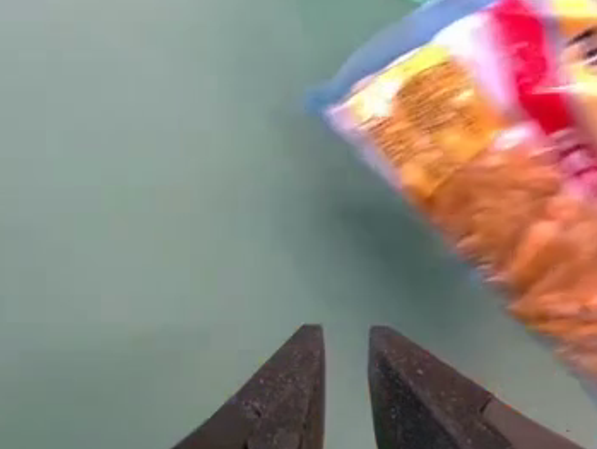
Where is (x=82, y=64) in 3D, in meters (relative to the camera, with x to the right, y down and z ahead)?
(-0.066, -0.049, 0.173)

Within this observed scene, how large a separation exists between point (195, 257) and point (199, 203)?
0.72 inches

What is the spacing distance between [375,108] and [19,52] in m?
0.106

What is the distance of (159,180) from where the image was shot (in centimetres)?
17.5

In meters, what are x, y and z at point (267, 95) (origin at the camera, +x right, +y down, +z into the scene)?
(-0.011, -0.047, 0.205)

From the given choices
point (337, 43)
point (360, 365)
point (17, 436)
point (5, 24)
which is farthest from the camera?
point (337, 43)

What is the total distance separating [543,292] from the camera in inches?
6.53

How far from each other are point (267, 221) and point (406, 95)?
6.2cm

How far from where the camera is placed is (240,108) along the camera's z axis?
197 mm

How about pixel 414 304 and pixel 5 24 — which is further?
pixel 414 304

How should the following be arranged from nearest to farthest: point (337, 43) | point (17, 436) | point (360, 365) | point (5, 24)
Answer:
1. point (17, 436)
2. point (5, 24)
3. point (360, 365)
4. point (337, 43)

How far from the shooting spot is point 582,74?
0.153m

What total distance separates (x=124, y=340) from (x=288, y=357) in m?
0.086

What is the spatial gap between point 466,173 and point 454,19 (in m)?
0.045

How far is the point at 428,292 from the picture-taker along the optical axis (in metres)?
0.218

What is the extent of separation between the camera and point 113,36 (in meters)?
0.180

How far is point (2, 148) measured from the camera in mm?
155

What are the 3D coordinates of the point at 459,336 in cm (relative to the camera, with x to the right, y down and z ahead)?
(6.5, 4.5, 22.1)

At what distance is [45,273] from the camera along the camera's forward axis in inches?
5.95

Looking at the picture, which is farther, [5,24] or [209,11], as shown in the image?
[209,11]

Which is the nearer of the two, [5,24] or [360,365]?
[5,24]

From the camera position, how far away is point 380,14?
0.246m

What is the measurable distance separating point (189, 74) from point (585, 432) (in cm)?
22.7
